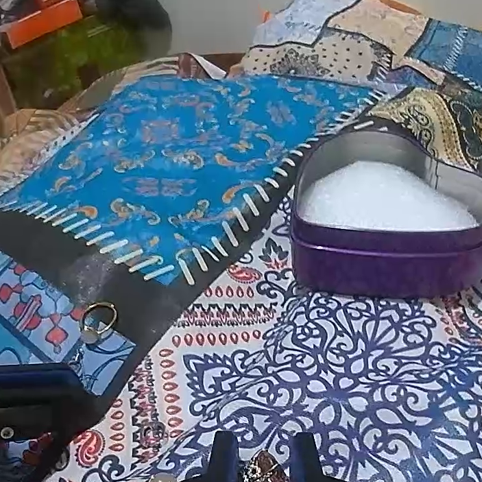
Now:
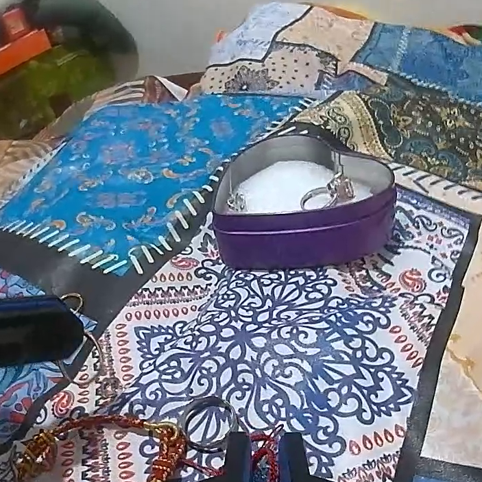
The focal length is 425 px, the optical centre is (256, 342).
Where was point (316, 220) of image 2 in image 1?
[418, 244]
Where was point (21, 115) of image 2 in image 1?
[47, 84]
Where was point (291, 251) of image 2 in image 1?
[385, 278]
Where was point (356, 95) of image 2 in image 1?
[437, 94]
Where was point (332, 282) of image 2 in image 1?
[431, 321]
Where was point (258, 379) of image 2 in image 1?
[355, 453]
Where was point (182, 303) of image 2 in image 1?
[242, 326]
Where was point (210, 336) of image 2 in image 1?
[294, 389]
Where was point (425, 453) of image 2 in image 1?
out of view
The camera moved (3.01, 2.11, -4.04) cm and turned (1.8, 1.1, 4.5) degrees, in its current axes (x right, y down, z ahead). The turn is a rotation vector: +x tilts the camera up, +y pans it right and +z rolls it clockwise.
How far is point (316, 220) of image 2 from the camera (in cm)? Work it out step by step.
Match in image 1: (418, 244)
Lens distortion: too large to triangulate
Depth ≈ 19.5 cm
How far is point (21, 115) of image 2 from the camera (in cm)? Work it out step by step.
Match in image 1: (47, 84)
Lens distortion: too large to triangulate
Depth ≈ 131.1 cm
